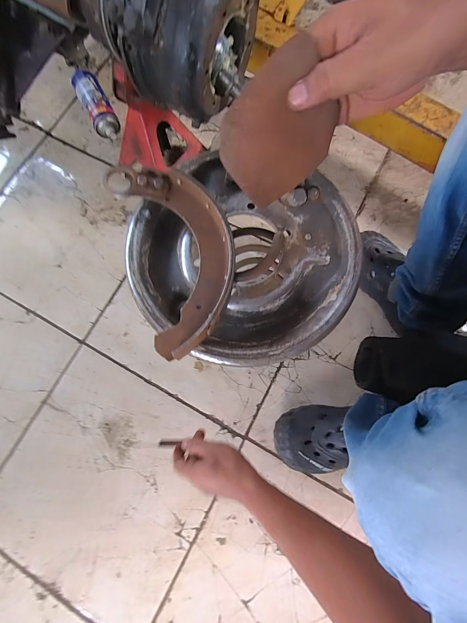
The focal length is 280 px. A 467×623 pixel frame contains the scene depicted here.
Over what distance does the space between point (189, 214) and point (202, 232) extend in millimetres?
27

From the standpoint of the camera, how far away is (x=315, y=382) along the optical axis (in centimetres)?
58.3

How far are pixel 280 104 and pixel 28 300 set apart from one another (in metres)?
0.653

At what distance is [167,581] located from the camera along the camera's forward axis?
1.663 ft

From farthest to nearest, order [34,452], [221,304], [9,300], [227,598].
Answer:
[9,300], [34,452], [227,598], [221,304]

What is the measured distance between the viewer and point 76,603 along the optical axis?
1.656ft

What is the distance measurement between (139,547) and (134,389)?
0.936ft

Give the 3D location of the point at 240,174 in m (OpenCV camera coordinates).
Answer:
(0.006, -0.119, 0.242)

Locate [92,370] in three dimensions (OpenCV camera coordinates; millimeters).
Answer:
(-300, 126, 593)

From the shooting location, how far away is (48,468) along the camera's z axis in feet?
1.797

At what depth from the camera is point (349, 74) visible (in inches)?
7.29

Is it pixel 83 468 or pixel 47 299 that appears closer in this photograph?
pixel 83 468

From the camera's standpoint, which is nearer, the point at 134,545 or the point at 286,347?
the point at 286,347

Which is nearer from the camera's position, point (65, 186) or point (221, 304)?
point (221, 304)

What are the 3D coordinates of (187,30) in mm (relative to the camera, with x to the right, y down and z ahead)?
(-52, -321, 317)

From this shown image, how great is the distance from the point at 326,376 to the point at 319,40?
525mm

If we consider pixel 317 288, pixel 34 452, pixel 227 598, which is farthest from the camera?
pixel 34 452

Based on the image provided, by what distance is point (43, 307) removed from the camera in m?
0.619

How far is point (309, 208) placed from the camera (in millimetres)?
345

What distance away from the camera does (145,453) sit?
21.86 inches

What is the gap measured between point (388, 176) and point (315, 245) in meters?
0.520

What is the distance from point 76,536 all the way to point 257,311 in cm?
57.3

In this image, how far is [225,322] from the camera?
1.048ft
